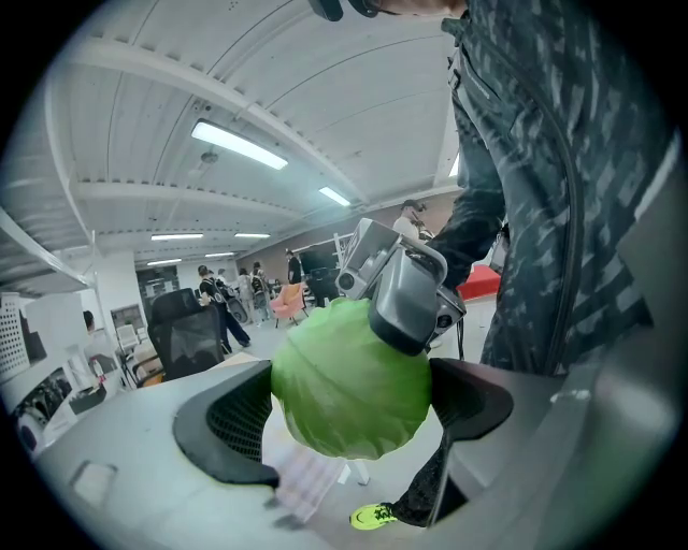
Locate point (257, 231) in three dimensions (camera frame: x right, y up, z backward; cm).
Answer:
(-278.0, 138.8, -459.5)

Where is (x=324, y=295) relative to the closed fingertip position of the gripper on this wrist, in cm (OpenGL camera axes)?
(-37.5, -26.8, -247.0)

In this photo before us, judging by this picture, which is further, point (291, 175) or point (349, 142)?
point (291, 175)

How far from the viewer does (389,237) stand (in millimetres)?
156

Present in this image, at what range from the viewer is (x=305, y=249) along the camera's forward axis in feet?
15.900

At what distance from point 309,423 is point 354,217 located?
15.663 ft

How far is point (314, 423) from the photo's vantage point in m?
0.076

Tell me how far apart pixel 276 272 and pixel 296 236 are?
1294 mm

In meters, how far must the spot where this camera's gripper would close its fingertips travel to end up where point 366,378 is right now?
0.029

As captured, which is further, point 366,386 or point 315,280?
point 315,280

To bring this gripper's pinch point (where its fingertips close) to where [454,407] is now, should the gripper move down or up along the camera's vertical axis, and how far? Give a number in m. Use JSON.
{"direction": "down", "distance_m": 0.023}

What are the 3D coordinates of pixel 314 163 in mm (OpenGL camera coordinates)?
(-488, 1688, -2136)

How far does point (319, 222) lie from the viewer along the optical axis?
463.1cm

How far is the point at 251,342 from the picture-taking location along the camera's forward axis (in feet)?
8.448

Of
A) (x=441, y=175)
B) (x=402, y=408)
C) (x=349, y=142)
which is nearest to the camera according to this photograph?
(x=402, y=408)

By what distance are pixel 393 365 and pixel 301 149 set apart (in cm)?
245.1

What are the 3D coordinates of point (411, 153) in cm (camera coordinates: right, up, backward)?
(118.1, 227.3, -246.8)

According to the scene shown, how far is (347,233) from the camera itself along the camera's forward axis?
14.897ft

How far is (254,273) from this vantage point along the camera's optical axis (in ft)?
12.489

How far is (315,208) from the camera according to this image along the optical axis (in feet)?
14.433

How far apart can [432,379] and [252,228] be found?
5407 mm

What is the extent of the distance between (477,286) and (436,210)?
12.618ft

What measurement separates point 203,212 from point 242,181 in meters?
1.394

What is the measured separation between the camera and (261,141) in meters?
1.584

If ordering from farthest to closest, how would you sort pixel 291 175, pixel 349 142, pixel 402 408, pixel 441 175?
1. pixel 441 175
2. pixel 291 175
3. pixel 349 142
4. pixel 402 408

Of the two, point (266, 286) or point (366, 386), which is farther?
point (266, 286)

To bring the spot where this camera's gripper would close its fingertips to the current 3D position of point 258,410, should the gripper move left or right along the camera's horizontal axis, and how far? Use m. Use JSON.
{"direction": "left", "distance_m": 0.063}
